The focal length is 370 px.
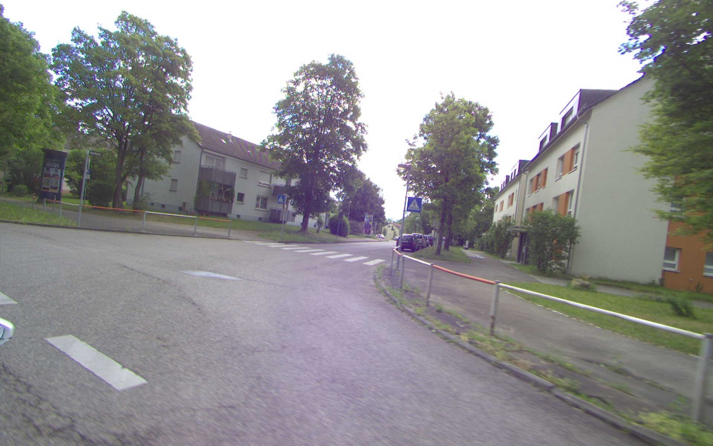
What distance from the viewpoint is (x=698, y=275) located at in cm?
1896

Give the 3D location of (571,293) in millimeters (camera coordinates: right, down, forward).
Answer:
(7490, 2031, 12865)

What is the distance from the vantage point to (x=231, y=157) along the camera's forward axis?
36.5 m

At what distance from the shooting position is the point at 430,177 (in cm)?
2340

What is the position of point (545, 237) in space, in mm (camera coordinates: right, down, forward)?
(10070, 234, 19668)

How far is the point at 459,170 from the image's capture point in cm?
2337

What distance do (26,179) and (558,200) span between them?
47.4m

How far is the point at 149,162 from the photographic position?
26.6 meters

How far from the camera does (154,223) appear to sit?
24.2 m

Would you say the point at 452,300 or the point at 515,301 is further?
the point at 515,301

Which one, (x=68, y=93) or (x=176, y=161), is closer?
(x=68, y=93)

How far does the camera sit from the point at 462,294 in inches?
405

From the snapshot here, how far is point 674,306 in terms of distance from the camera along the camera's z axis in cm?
1069

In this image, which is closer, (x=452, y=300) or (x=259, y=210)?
(x=452, y=300)

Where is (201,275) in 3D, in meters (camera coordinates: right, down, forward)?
(-3.77, 0.99, 8.80)

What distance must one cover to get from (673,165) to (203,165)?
34645 millimetres

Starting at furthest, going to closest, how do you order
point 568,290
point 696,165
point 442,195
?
point 442,195 > point 568,290 > point 696,165

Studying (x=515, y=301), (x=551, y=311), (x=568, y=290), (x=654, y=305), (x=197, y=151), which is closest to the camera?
(x=551, y=311)

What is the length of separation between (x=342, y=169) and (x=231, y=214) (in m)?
12.4

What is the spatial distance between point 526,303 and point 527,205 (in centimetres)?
2831

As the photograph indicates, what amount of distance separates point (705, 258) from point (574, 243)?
6567 millimetres

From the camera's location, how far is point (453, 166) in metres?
22.9

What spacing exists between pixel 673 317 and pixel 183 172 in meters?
35.9
